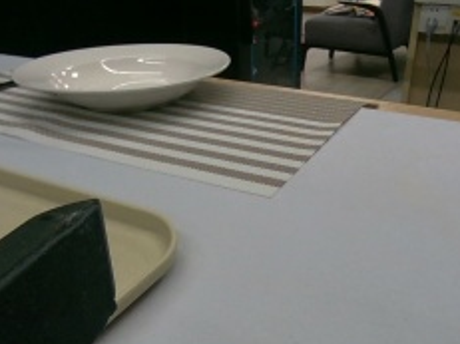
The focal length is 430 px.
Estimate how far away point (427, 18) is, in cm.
138.8
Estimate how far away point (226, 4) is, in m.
1.423
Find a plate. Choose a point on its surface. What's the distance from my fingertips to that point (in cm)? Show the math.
Where the fingertips would meet: pixel (324, 247), depth: about 11.2 cm
Plate: pixel (120, 74), depth: about 50.2 cm
Ahead = object depth - fingertip depth = 50.2 - 11.2 = 39.0 cm
Right of the fingertips: about -20.6 cm
Down from the fingertips: about -17.9 cm
Distance = sqrt(ahead^2 + right^2 + down^2) = sqrt(39.0^2 + (-20.6)^2 + (-17.9)^2) = 47.6 cm
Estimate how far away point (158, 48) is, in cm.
52.2
